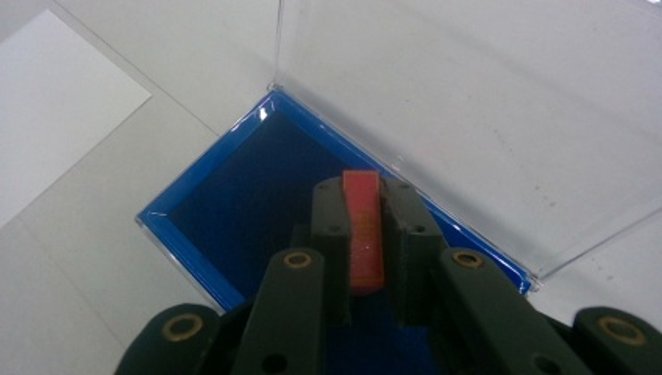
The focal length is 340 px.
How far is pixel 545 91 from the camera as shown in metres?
0.17

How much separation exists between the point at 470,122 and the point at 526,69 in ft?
0.14

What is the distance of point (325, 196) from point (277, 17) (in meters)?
0.14

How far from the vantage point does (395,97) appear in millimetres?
171

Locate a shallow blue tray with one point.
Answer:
[234,194]

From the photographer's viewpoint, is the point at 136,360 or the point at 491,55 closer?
the point at 136,360

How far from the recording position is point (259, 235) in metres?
0.13

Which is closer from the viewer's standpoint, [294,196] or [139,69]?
[294,196]

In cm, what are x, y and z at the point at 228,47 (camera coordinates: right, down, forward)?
(-5.7, -7.8, 19.0)

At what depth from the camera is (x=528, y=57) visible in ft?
0.57

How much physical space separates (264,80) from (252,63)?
0.01m

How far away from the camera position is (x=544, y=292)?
5.29 inches

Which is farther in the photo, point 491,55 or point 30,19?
point 30,19

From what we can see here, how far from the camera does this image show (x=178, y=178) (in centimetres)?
14.3

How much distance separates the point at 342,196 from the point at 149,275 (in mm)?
103

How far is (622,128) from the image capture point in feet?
0.52

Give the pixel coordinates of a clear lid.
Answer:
[469,100]

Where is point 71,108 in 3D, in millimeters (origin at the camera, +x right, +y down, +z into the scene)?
(-140, -42, 182)

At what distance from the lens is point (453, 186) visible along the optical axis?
152 millimetres
